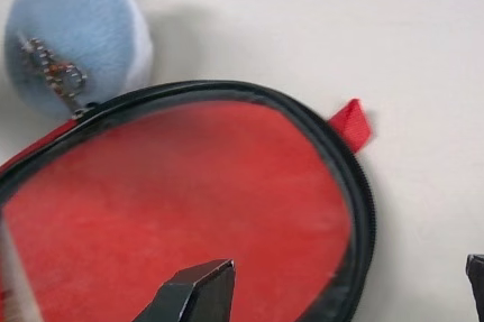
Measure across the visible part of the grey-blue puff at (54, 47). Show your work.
Physical size ~ 7.2 cm
Endpoints: (6, 69), (139, 10)
Size in the image = sqrt((139 - 6)**2 + (69 - 10)**2) = 145 px
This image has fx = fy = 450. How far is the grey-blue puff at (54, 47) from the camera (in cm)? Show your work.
Depth = focal length * physical size / size in the image = 450 * 7.2 / 145 = 22.3 cm
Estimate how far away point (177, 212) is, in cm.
19.2
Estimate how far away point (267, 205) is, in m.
0.186
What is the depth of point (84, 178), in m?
0.208
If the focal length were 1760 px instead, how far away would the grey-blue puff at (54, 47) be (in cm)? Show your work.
Depth = focal length * physical size / size in the image = 1760 * 7.2 / 145 = 87.4 cm
